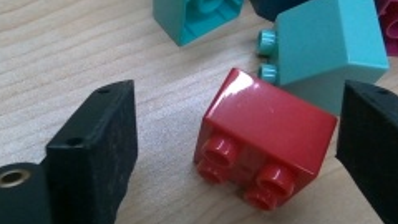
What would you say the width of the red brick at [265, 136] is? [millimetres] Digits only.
31
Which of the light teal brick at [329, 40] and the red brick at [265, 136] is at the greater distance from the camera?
light teal brick
